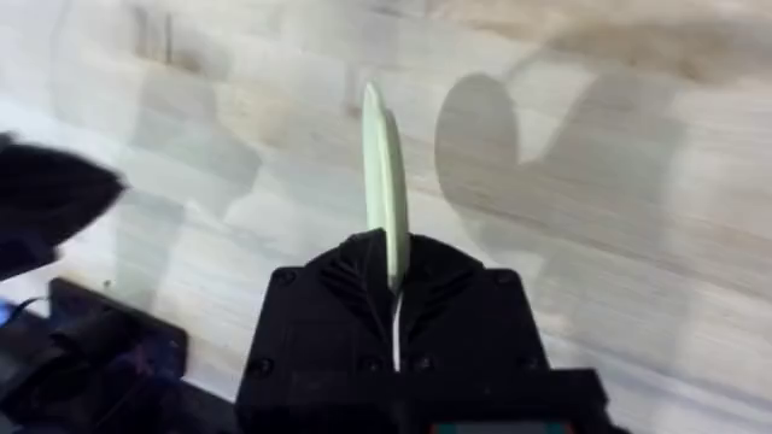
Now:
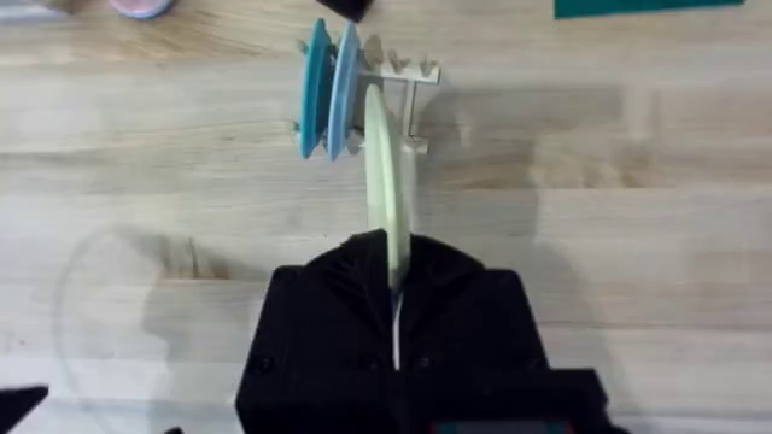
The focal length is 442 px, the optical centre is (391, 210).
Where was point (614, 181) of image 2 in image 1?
[669, 63]
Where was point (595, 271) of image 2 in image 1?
[600, 173]
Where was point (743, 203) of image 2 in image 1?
out of view
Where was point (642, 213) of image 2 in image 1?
[688, 117]
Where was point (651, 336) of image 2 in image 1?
[638, 268]
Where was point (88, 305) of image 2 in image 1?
[66, 66]
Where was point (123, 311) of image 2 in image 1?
[97, 81]
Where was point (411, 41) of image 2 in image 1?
out of view
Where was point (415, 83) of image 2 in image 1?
out of view
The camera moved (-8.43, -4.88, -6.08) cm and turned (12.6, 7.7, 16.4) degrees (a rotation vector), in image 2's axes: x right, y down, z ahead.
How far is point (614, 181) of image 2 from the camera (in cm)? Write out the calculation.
Match in image 1: (669, 63)
Lens distortion: small
With the camera's turn undone = (669, 63) rotated by (-12.6, -7.7, -16.4) degrees = (547, 115)
Shift in x = 547 − 614 = -67 px
Pixels from centre = 547 − 391 = 156 px
Depth = (focal length × move right − pixels from centre × move ahead) ÷ shift = (442 × (-8.43) − 156 × (-6.08)) ÷ (-67) = (-3726.06 − (-948.48)) ÷ (-67) = -2777.58 ÷ (-67) = 41.5 cm
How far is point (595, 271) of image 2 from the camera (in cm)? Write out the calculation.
Match in image 1: (600, 173)
Lens distortion: small
With the camera's turn undone = (600, 173) rotated by (-12.6, -7.7, -16.4) degrees = (526, 223)
Shift in x = 526 − 595 = -69 px
Pixels from centre = 526 − 391 = 135 px
Depth = (focal length × move right − pixels from centre × move ahead) ÷ shift = (442 × (-8.43) − 135 × (-6.08)) ÷ (-69) = (-3726.06 − (-820.8)) ÷ (-69) = -2905.26 ÷ (-69) = 42.1 cm
